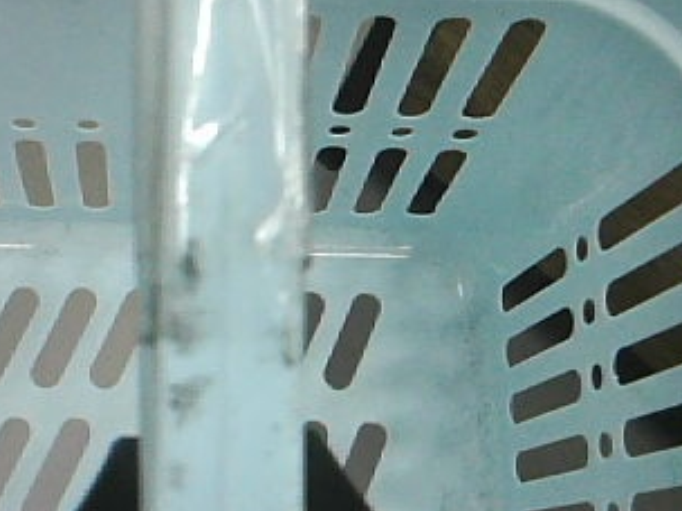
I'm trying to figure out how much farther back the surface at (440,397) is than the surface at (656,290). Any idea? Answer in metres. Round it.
Approximately 0.08 m.
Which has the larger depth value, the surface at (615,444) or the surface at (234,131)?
The surface at (615,444).
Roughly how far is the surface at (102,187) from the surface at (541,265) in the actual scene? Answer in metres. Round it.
Approximately 0.13 m.
